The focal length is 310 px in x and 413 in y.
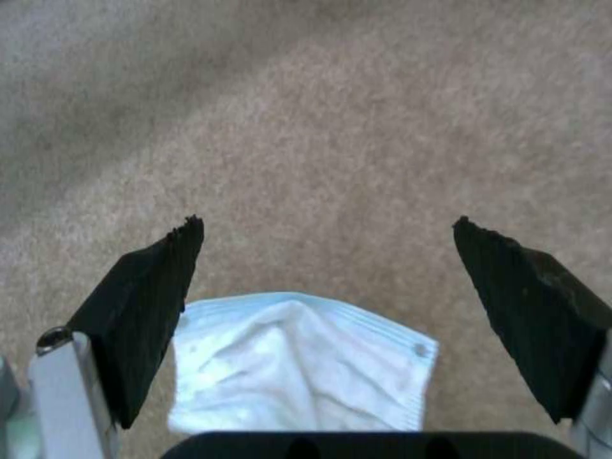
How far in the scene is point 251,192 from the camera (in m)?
0.261

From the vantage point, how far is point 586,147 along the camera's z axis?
0.832ft

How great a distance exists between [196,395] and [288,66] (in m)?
0.254

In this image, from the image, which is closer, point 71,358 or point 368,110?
point 71,358

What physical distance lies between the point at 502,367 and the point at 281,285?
147 mm

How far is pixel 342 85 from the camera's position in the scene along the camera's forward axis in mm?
309

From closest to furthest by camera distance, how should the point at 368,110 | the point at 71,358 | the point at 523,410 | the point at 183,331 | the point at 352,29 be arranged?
the point at 71,358
the point at 523,410
the point at 183,331
the point at 368,110
the point at 352,29

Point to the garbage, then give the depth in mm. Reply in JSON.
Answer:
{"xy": [300, 364], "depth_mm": 189}

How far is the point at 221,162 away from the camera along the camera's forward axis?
27.9cm

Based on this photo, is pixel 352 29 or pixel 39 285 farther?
pixel 352 29

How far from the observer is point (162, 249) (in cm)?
9.7

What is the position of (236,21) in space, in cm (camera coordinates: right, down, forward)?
(-8.5, -19.0, 37.5)

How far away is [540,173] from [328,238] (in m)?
0.177

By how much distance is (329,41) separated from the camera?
0.342 m

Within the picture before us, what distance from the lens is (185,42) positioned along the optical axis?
36.6 centimetres

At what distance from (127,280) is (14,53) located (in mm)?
471

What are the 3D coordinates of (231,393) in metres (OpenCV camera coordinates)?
(-0.046, 0.077, 0.191)

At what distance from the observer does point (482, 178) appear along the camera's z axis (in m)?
0.248
